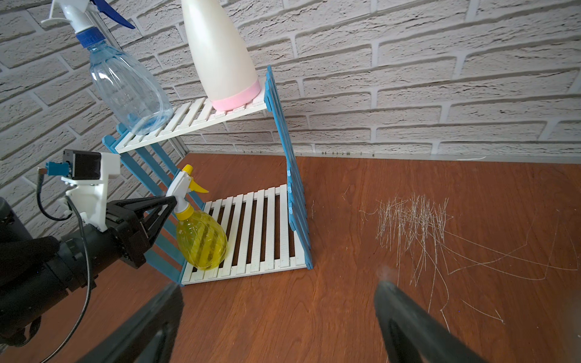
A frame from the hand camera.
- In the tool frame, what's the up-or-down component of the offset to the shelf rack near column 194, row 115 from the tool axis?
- up by 0.021 m
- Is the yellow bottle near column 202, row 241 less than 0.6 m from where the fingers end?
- yes
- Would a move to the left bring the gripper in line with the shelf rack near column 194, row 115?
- yes
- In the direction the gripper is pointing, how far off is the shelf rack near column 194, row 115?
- around 0.299 m
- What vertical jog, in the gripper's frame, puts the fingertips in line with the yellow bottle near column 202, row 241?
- down by 0.195 m
